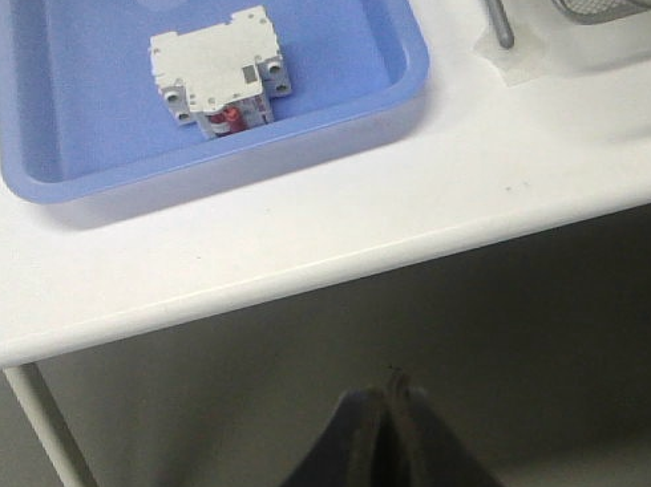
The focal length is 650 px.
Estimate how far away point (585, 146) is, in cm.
39.4
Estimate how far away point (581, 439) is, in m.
1.09
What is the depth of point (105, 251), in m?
0.39
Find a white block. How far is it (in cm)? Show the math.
Position in the image: (218, 82)
Edges: (161, 94), (282, 58)
Apparent size = √((282 - 161)² + (94 - 58)²) = 126 px
Physical size ≈ 7.4 cm
Depth = focal length · physical size / apparent size = 650 · 7.4 / 126 = 38.2 cm
